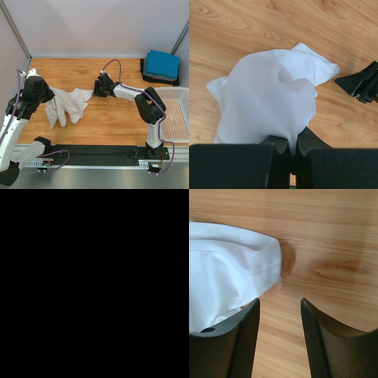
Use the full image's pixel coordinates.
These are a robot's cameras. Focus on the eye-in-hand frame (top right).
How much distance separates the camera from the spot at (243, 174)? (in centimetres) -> Maybe 3.0 cm.
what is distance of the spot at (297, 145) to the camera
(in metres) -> Maybe 0.073 m.
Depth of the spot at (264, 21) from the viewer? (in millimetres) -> Approximately 406 mm.
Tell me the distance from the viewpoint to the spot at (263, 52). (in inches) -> 15.4 in, roughly.
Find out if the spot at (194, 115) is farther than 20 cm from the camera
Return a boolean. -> true
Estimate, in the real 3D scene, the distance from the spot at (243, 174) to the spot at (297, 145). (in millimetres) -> Roughly 46 mm in a straight line.
